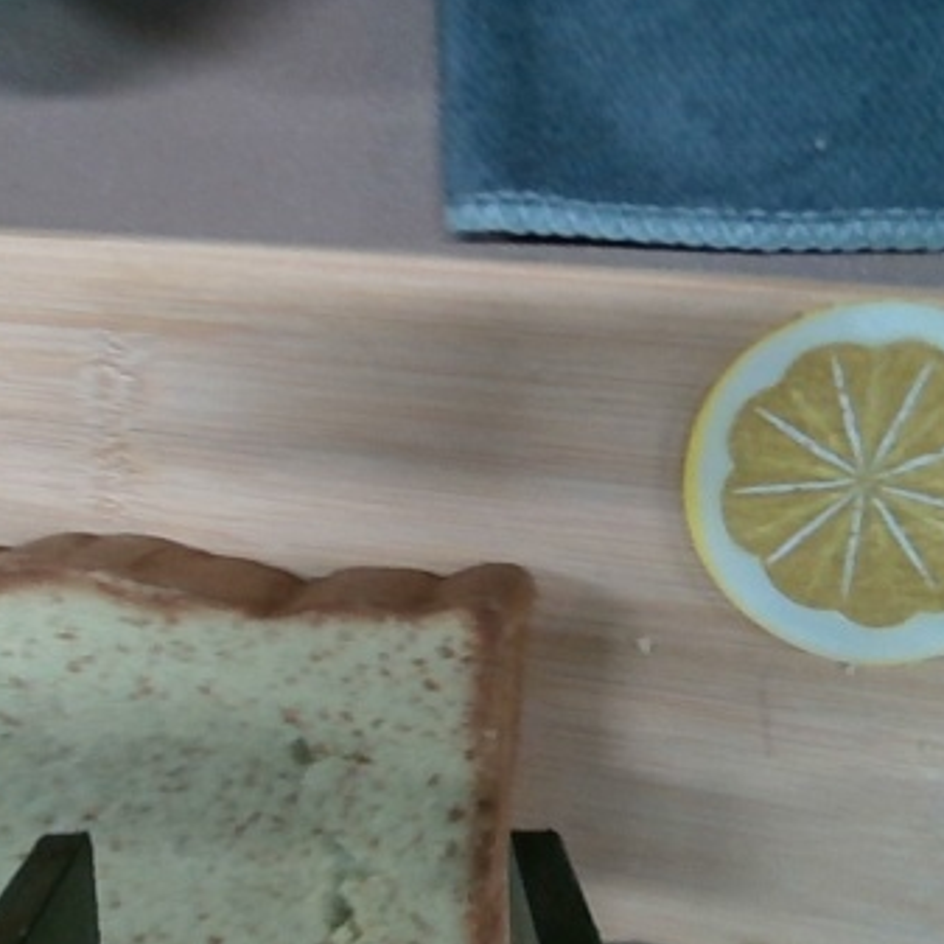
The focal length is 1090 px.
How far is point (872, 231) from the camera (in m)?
0.17
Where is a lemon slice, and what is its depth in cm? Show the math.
Position in the image: (886, 460)
Opposite edges: (883, 303), (883, 662)
Span in the image = 662 - 303 = 359 px
True span ≈ 5.8 cm
Distance from the camera = focal length * true span / span in the image = 1090 * 5.8 / 359 = 17.6 cm
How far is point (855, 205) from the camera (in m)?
0.17
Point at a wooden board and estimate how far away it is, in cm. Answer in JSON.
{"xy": [799, 819], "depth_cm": 18.8}
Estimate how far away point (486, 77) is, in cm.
17.8
